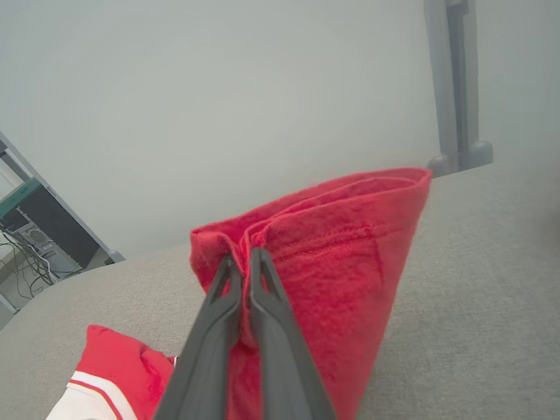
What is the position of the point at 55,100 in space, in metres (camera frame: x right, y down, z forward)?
(-0.505, -0.249, 0.600)

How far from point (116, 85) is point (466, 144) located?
694mm

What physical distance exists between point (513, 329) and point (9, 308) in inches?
71.71

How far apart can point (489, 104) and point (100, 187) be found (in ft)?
2.821

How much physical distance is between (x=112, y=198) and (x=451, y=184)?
0.752m

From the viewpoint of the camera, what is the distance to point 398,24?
1.629 feet

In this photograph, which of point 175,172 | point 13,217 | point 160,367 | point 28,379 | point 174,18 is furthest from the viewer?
point 13,217

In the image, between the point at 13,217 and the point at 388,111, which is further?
the point at 13,217

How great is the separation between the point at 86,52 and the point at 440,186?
0.660m

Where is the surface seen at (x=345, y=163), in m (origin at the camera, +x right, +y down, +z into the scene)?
(0.131, -0.094, 0.623)

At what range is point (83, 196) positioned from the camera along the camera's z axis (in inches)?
29.19

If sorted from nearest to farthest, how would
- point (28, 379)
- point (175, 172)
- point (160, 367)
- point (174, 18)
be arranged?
point (160, 367) < point (28, 379) < point (174, 18) < point (175, 172)

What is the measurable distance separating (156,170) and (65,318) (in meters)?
0.377

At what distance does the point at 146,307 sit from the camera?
0.358 meters

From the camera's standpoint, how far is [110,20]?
0.515 meters

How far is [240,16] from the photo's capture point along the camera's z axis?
505mm

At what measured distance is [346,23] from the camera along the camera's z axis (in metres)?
0.501

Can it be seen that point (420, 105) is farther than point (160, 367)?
Yes

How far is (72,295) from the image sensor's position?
49.7cm

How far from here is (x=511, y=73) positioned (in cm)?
51.5

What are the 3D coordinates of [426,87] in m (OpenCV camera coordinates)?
(0.246, -0.208, 0.538)

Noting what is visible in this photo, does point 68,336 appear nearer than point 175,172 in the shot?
Yes

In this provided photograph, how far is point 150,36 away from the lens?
0.526m
